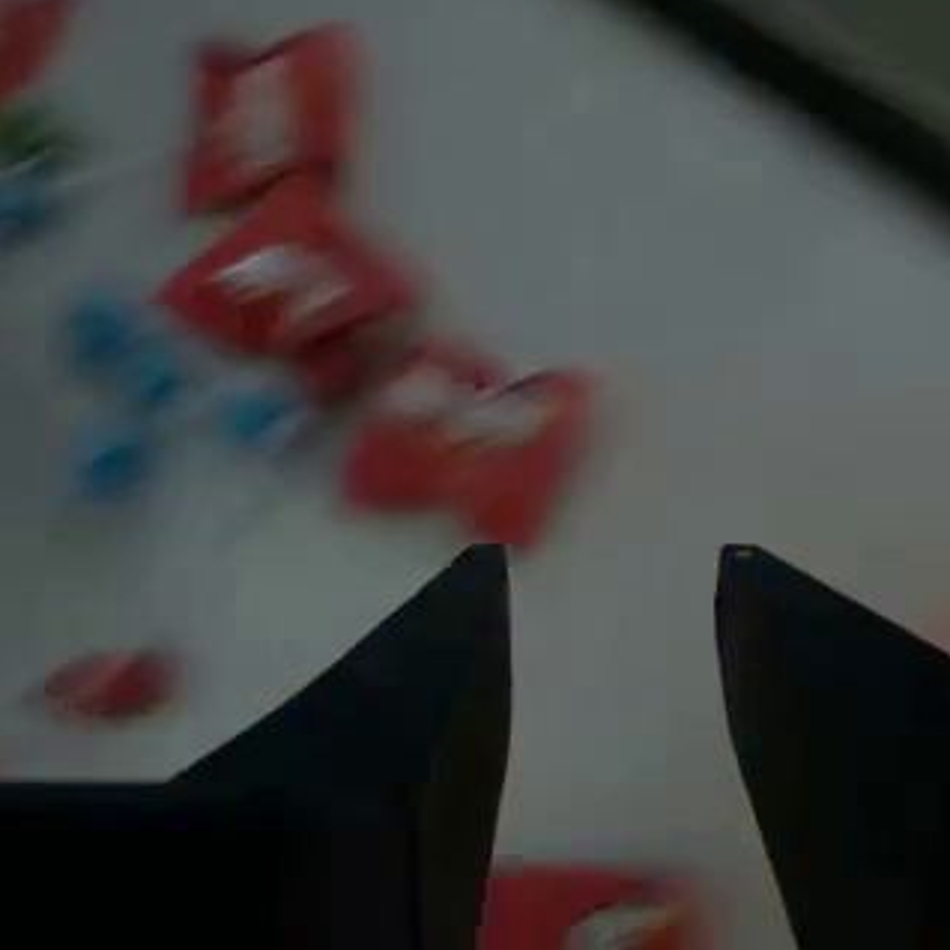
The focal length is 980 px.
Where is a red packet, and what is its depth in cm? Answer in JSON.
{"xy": [273, 100], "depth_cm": 39.0}
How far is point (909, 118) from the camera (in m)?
0.344
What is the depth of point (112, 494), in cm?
33.7
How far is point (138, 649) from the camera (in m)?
0.312
